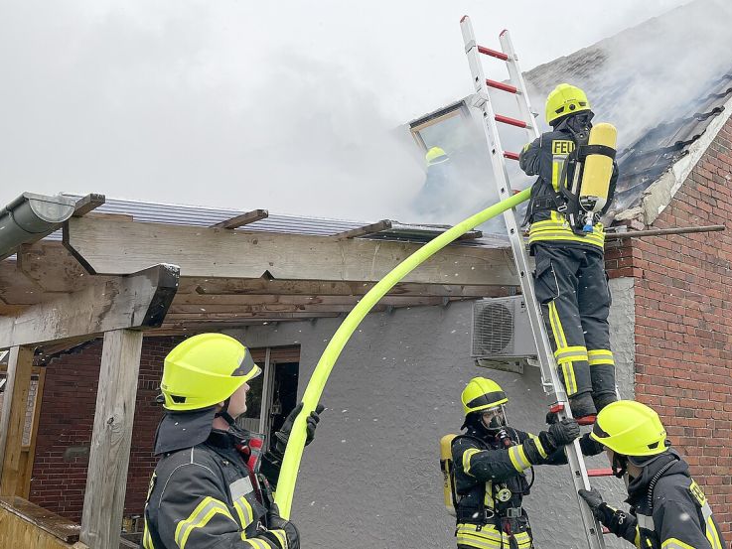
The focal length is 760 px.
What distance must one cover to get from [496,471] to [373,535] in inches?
83.3

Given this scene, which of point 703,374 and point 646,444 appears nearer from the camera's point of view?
point 646,444

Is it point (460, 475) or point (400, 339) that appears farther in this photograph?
point (400, 339)

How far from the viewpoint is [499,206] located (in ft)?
13.6

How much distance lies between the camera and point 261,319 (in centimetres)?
703

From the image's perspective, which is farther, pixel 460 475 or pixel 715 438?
pixel 715 438

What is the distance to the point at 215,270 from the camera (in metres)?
3.68

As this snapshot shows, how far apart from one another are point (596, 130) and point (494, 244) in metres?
1.09

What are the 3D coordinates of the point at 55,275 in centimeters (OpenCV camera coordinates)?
(-158, 0, 390)

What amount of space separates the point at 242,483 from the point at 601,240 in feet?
8.56

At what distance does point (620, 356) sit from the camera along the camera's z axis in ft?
15.1

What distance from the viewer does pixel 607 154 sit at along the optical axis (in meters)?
3.87

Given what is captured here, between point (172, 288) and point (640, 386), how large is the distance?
286 cm

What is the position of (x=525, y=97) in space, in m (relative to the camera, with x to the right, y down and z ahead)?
(1.02, -1.13, 4.80)

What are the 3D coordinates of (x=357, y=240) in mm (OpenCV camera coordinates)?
(-49, -190, 4258)

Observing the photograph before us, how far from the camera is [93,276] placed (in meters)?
3.83

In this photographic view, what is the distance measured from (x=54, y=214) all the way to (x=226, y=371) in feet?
3.92

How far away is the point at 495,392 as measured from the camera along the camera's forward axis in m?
4.34

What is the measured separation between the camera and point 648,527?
3.27 m

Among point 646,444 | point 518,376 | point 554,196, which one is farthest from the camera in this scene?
point 518,376

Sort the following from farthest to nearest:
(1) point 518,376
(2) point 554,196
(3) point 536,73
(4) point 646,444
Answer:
(3) point 536,73
(1) point 518,376
(2) point 554,196
(4) point 646,444

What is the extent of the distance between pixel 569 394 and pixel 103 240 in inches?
92.5

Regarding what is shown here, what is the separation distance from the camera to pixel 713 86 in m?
6.09
